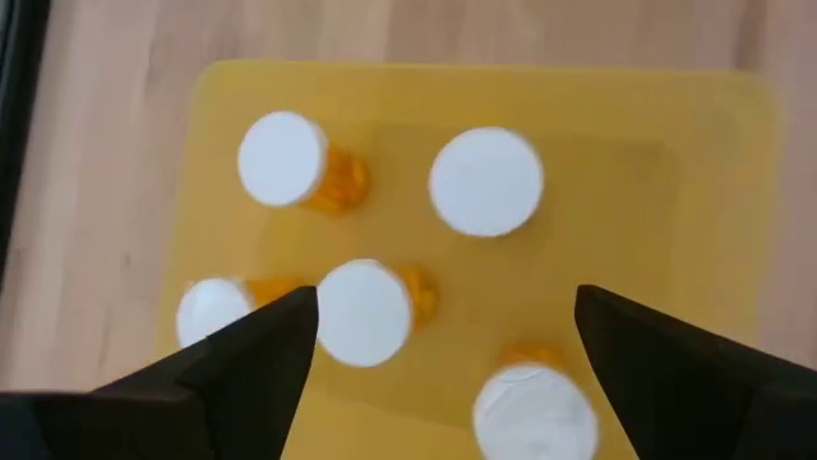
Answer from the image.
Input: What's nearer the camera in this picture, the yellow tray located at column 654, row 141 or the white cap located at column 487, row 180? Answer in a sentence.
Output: The white cap is in front.
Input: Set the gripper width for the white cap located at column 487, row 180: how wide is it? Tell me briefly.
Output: Something like 5 centimetres.
